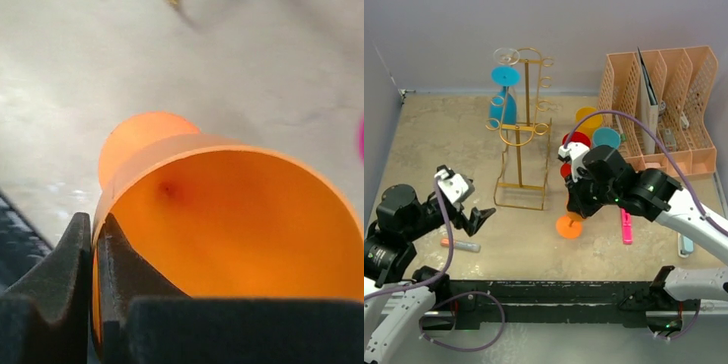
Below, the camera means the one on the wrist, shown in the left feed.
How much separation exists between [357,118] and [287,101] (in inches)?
2.06

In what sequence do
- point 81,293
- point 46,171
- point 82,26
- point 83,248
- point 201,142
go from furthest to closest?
point 46,171, point 82,26, point 201,142, point 83,248, point 81,293

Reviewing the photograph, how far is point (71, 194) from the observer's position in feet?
1.206

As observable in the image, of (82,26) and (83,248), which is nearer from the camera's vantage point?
(83,248)

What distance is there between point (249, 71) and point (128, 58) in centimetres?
9.5

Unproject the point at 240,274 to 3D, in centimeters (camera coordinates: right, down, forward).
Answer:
(2.1, 3.5, 16.9)

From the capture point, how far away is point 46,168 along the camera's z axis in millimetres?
364

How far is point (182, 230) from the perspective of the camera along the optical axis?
19.0 cm

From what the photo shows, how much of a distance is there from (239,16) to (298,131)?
10.0 cm

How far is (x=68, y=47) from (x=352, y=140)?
236 mm

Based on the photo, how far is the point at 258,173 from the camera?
0.150 m

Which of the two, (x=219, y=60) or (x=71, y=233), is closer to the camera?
(x=71, y=233)

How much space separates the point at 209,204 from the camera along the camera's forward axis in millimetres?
185

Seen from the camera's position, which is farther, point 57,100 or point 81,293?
point 57,100

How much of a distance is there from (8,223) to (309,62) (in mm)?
283

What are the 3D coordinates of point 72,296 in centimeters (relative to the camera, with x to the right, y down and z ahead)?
(-2.0, 2.1, 7.7)

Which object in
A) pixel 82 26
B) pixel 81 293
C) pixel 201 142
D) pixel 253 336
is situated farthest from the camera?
pixel 82 26

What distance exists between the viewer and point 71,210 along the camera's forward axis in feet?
1.214

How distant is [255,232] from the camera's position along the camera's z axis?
167mm

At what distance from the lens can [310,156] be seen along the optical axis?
1.172 feet

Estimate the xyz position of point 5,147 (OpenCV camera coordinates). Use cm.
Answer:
(-15.8, -3.1, 36.2)

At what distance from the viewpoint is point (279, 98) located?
1.148 ft
